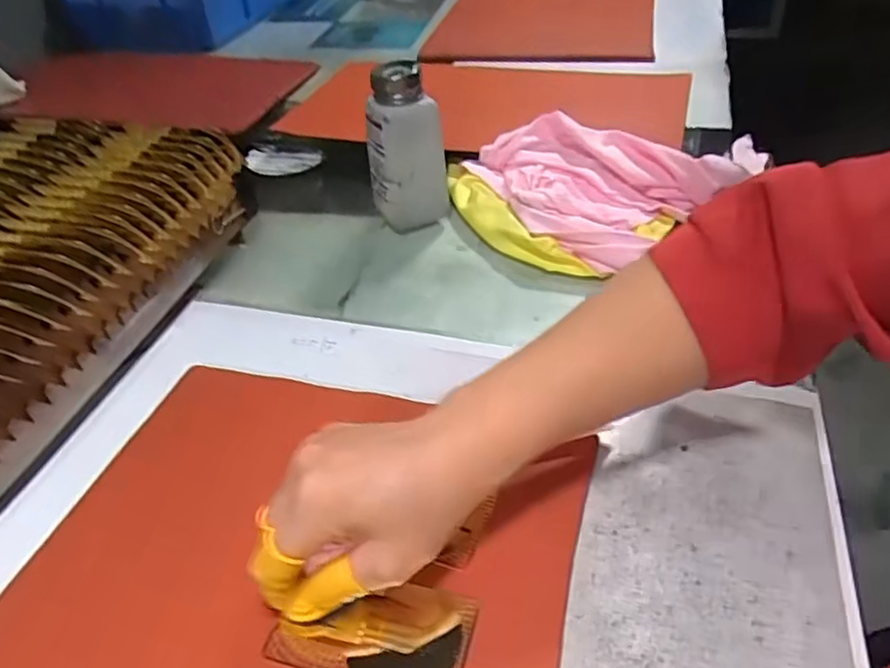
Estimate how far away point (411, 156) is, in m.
0.52
